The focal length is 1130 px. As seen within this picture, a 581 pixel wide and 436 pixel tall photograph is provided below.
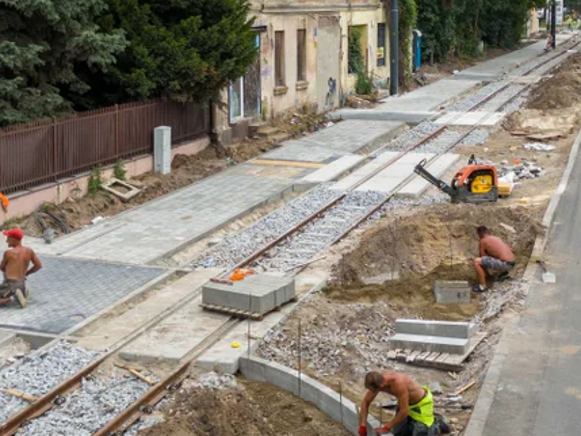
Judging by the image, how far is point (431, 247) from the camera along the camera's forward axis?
20.4 m

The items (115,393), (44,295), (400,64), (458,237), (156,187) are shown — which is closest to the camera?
(115,393)

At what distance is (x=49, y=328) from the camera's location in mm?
14880

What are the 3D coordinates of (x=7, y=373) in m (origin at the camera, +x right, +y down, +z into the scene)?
(-3.34, 1.83, 13.33)

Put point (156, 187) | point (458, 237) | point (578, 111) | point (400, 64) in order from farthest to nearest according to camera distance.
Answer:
1. point (400, 64)
2. point (578, 111)
3. point (156, 187)
4. point (458, 237)

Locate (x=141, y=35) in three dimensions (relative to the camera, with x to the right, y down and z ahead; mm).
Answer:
(-3356, -4094, 25854)

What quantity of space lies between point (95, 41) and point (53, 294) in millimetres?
8012

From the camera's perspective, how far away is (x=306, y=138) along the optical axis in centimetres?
3332

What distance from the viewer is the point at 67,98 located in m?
25.1

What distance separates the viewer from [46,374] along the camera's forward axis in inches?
520

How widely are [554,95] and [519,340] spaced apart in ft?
98.9

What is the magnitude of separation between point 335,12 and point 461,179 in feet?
59.6

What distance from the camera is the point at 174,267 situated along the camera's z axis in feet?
60.4

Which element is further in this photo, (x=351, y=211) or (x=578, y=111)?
(x=578, y=111)

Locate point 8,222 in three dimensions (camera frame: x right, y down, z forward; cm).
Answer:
(-511, 9, 2068)

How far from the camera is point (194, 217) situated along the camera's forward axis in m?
22.2

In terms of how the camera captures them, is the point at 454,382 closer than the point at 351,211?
Yes

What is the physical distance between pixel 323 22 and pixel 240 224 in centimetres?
1830

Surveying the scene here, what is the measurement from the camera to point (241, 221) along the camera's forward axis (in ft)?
73.5

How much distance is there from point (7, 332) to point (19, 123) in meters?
7.91

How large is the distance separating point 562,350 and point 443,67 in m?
48.3

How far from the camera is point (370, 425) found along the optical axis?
11.5m
